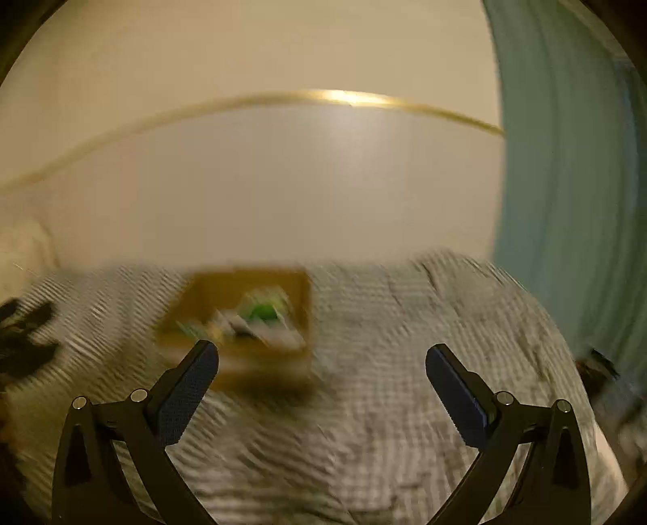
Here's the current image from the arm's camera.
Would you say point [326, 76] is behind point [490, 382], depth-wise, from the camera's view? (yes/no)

Yes

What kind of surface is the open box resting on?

A rumpled, patterned cloth, like a bedspread.

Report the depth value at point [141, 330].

~51.7 centimetres

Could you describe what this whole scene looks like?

A two-fingered black gripper is held open over a rumpled, patterned grey-and-white fabric surface, where an open brown box holds some white and green items. Behind it is a pale cream panel with a gold-coloured strip across it, and a blue-green curtain hangs on the right. The picture is rather blurry.

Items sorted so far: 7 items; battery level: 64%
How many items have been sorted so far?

7 items

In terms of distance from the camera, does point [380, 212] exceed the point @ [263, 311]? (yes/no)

Yes

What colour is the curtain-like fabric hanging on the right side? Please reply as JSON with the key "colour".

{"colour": "blue-green"}

